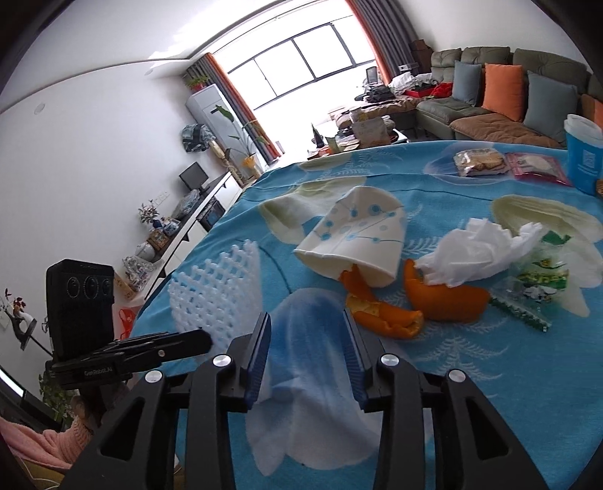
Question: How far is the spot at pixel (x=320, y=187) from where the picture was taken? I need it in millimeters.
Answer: 325

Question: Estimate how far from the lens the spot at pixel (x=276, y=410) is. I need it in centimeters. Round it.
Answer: 13

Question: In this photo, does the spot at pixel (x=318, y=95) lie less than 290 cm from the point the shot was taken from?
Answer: No

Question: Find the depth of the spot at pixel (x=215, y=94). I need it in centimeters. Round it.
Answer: 262

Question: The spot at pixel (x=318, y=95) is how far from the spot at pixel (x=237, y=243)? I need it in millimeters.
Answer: 5079

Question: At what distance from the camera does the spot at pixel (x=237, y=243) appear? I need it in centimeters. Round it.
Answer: 32

